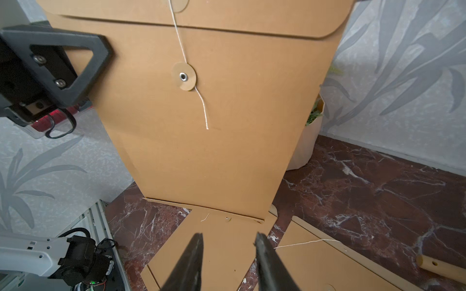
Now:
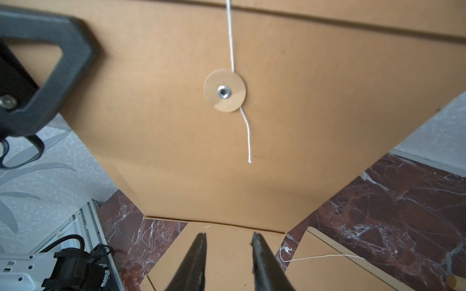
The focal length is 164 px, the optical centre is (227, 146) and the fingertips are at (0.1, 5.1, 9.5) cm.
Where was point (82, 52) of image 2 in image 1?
[103, 53]
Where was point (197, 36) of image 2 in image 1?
[164, 42]
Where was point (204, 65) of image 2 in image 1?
[170, 59]
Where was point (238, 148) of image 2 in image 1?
[201, 121]
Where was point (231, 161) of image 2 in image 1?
[199, 134]
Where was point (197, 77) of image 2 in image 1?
[167, 68]
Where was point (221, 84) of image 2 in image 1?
[180, 71]
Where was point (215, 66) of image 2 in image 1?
[176, 60]
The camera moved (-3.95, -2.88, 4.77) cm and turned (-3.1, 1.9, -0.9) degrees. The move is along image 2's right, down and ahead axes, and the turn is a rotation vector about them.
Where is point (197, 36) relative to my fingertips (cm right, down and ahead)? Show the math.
In image 1: (164, 42)
Lens distortion: small
With the camera's turn undone = (164, 42) rotated by (3.1, -1.9, 0.9) degrees = (157, 26)
Disparity in x = 157 − 197 = -40 px
Pixels from centre = 157 − 227 = -70 px
Depth = (focal length × move right − pixels from centre × move ahead) / disparity = (164 × (-3.95) − (-70) × 4.77) / (-40) = (-647.8 − (-333.9)) / (-40) = -313.9 / (-40) = 7.8 cm
Right of the camera ≈ -1.4 cm
Down from the camera ≈ -4.9 cm
Offset = (right, down, depth) − fingertips = (-1.4, -4.9, 7.8) − (0.1, 5.1, 9.5) = (-1.5, -10.0, -1.7) cm
If I closed now, would that point be between the fingertips? no
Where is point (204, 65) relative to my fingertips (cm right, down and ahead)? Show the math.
In image 1: (170, 59)
Lens distortion: small
With the camera's turn undone = (170, 59) rotated by (3.1, -1.9, 0.9) degrees = (163, 45)
Disparity in x = 163 − 204 = -41 px
Pixels from centre = 163 − 227 = -64 px
Depth = (focal length × move right − pixels from centre × move ahead) / disparity = (164 × (-3.95) − (-64) × 4.77) / (-41) = (-647.8 − (-305.28)) / (-41) = -342.52 / (-41) = 8.4 cm
Right of the camera ≈ -1.2 cm
Down from the camera ≈ -3.9 cm
Offset = (right, down, depth) − fingertips = (-1.2, -3.9, 8.4) − (0.1, 5.1, 9.5) = (-1.3, -9.0, -1.1) cm
If I closed now, would that point be between the fingertips? no
